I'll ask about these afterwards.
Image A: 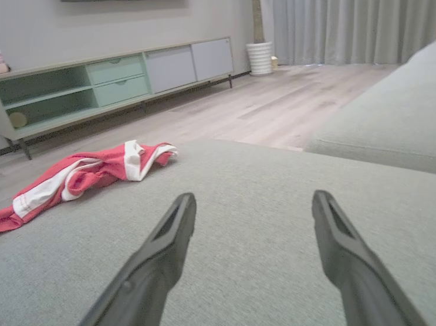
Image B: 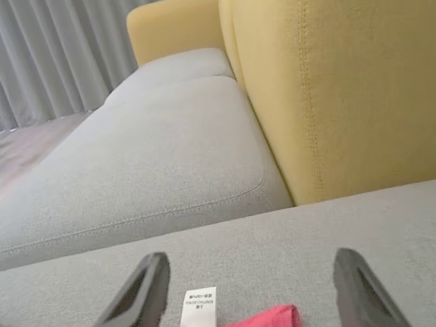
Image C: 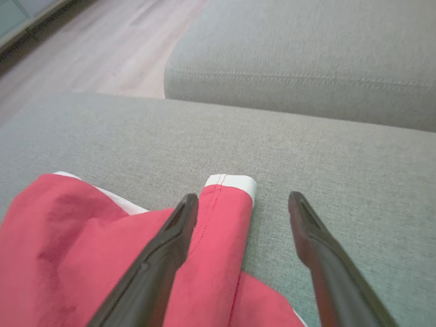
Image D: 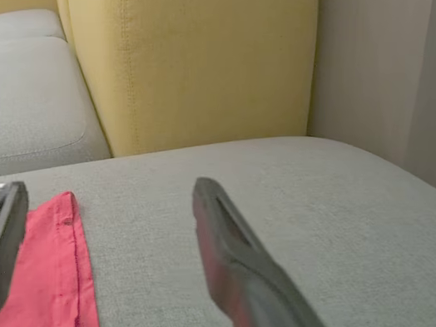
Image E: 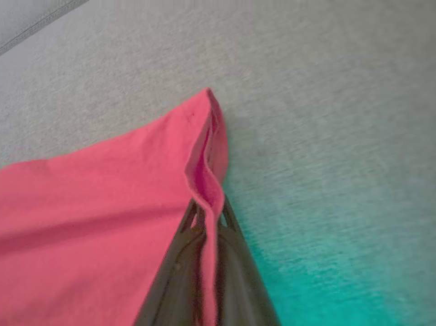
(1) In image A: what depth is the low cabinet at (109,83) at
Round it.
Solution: 217 cm.
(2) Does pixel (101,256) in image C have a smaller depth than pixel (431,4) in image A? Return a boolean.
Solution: True
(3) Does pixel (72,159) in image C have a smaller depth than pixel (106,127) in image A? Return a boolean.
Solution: True
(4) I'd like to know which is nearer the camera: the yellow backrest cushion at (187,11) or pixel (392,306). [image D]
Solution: Pixel (392,306).
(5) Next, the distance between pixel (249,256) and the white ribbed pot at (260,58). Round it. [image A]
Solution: 356 cm.
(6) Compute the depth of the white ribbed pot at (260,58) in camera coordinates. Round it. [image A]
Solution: 352 cm.
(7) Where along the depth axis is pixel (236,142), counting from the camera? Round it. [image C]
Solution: 24 cm.
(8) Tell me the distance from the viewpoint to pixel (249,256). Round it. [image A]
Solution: 26 cm.
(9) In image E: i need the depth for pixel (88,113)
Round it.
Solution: 15 cm.
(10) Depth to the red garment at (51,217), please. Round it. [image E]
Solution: 11 cm.
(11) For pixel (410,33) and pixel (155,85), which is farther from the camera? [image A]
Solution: Pixel (410,33).
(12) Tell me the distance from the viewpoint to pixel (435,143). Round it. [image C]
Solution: 19 cm.
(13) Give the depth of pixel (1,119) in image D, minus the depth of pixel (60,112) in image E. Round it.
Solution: 50 cm.
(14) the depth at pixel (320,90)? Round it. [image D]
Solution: 72 cm.
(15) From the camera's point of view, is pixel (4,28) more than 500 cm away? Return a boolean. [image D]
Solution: False
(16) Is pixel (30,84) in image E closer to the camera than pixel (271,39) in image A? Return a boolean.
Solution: True
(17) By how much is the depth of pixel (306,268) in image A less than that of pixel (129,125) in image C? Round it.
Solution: 8 cm.
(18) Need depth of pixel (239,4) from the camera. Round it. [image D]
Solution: 58 cm.
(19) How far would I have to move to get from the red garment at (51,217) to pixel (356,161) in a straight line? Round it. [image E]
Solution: 15 cm.
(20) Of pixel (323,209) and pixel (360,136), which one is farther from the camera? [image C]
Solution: Pixel (360,136).
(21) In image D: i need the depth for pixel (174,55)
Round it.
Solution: 58 cm.
